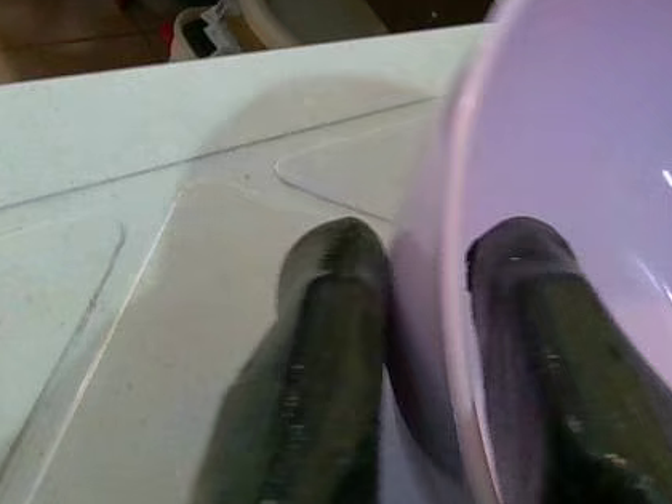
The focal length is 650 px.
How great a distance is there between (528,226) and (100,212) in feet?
0.256

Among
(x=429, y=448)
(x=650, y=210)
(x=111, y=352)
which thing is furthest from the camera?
(x=650, y=210)

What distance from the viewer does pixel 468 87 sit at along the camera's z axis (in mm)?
84

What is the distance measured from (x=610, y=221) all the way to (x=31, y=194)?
12.1cm

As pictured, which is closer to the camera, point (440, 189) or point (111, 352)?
point (440, 189)

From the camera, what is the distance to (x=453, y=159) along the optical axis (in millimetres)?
79

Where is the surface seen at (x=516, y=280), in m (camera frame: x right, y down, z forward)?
(0.022, 0.003, 0.077)

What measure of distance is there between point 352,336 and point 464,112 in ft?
0.111

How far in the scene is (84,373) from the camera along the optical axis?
0.107 m

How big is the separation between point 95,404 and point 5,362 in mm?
15

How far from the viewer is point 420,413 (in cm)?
8.1

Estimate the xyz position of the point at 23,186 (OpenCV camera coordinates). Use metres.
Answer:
(-0.056, -0.012, 0.119)

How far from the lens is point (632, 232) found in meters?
0.150

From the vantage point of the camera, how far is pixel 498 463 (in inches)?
2.81

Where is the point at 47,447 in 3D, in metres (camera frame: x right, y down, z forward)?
(-0.042, 0.028, 0.099)

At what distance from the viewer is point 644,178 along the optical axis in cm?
14.7

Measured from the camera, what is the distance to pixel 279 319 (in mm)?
73

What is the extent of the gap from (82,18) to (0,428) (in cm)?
96.6

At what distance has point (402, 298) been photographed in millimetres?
81

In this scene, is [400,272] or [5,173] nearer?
[400,272]

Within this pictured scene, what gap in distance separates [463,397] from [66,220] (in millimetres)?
79

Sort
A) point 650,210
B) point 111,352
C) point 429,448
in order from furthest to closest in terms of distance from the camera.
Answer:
point 650,210
point 111,352
point 429,448

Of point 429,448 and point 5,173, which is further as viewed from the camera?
point 5,173
